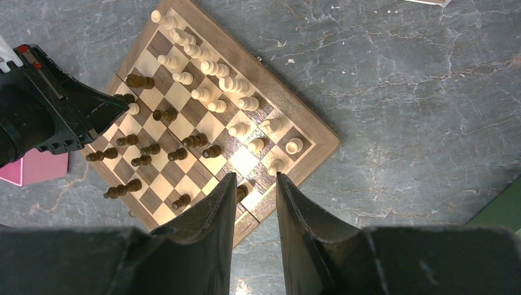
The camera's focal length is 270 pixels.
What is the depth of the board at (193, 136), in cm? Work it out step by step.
Physical size ≈ 28.5 cm
Opposite edges: (120, 67), (273, 210)
Apparent size = √((273 - 120)² + (210 - 67)²) = 209 px
Depth = focal length · physical size / apparent size = 270 · 28.5 / 209 = 36.8 cm
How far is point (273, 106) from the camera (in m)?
0.313
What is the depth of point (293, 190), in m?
0.113
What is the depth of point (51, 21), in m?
0.426
